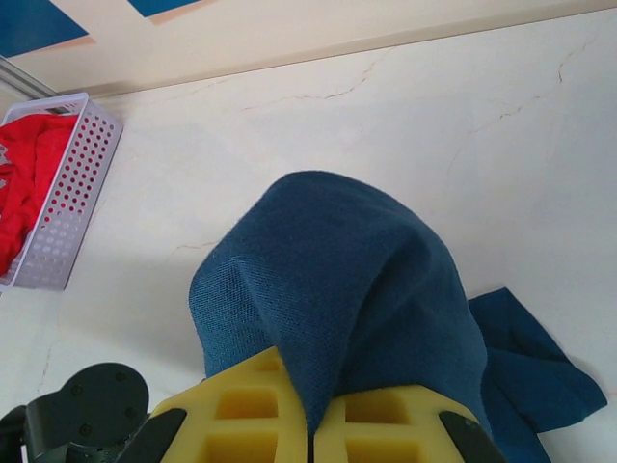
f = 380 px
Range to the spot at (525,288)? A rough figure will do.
Roughly 34 cm.
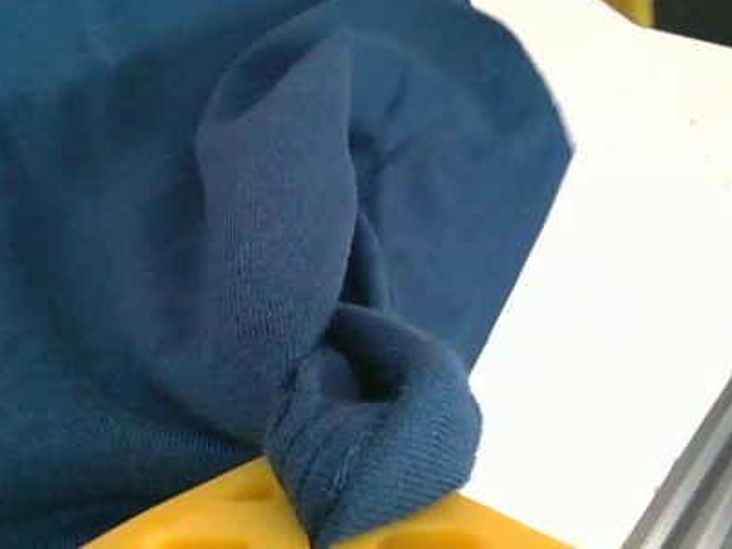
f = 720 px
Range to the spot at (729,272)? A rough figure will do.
Roughly 42 cm.
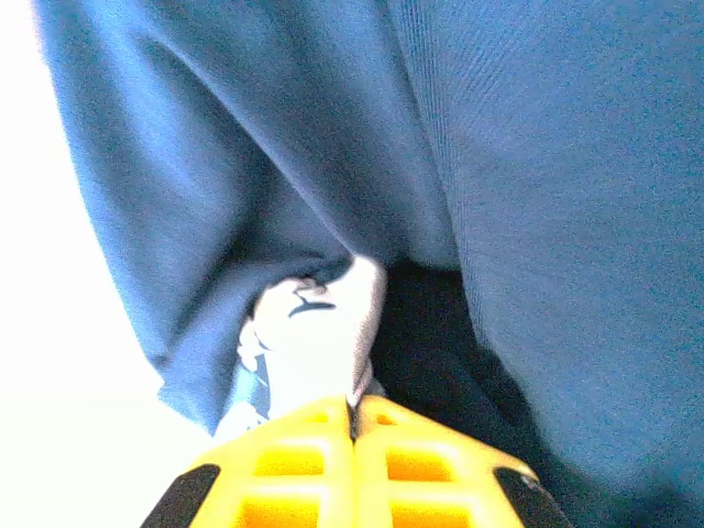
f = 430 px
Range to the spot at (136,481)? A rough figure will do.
Roughly 23 cm.
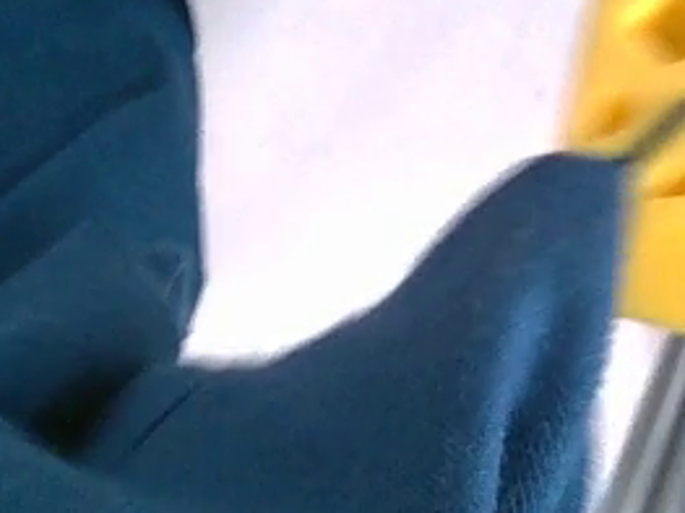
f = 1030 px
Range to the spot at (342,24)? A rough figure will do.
Roughly 44 cm.
